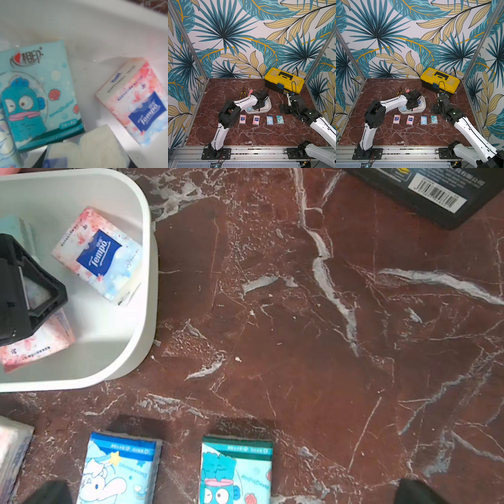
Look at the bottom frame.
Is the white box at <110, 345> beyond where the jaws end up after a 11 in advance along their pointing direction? nope
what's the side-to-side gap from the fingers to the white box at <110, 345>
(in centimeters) 10.8 cm left or so.
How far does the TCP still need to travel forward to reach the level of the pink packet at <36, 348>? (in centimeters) About 17.2 cm.
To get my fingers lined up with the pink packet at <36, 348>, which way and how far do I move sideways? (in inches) That's 6.3 in left.
